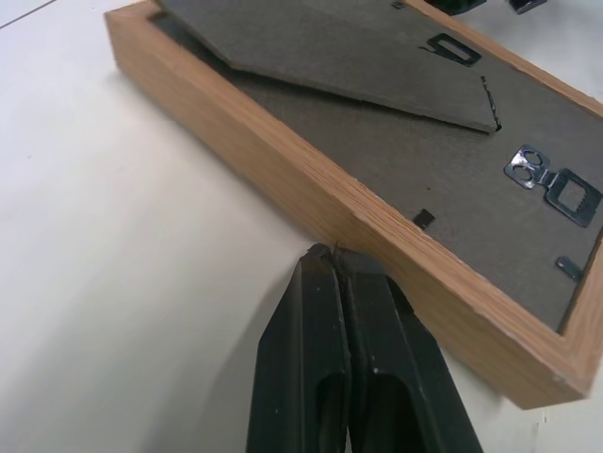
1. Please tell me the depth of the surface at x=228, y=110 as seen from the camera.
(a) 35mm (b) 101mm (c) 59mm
(b) 101mm
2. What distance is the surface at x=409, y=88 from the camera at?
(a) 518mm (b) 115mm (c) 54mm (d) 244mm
(b) 115mm
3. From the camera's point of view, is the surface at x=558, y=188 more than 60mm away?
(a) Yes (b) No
(a) Yes
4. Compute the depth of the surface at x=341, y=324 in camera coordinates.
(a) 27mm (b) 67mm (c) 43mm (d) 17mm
(b) 67mm
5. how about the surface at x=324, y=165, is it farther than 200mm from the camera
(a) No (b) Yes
(a) No
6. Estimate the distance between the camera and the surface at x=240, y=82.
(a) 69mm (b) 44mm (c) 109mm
(c) 109mm
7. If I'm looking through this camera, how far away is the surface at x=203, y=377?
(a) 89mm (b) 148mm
(a) 89mm
